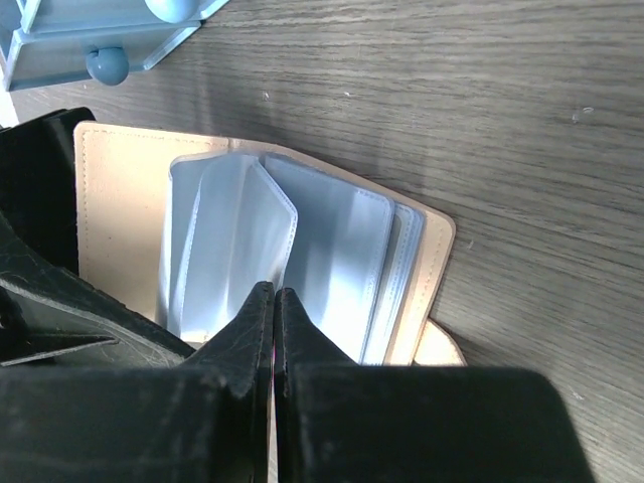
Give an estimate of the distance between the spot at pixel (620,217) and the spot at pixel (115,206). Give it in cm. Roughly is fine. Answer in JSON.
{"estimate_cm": 16}
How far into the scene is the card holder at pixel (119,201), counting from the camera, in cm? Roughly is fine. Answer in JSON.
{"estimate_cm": 16}
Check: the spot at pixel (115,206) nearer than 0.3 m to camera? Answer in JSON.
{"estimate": true}
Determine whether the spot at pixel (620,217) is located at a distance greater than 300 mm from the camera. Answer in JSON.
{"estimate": false}
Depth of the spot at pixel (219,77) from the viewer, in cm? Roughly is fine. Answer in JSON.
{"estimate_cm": 20}
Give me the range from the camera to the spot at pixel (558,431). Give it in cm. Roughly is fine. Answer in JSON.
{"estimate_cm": 3}
